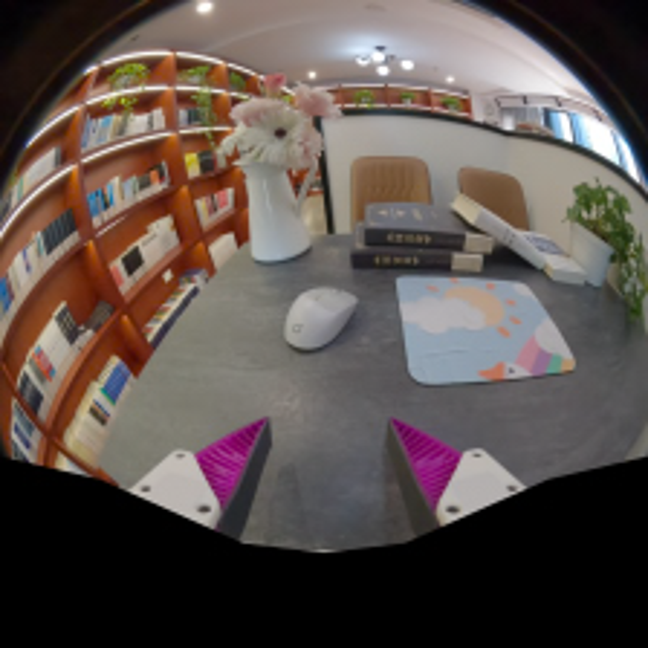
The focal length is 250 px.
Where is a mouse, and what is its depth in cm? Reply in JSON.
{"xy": [319, 316], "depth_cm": 28.7}
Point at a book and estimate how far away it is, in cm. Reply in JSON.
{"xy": [386, 224], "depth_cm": 40.1}
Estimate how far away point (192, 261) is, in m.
1.74
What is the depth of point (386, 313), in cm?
32.2
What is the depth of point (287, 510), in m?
0.15
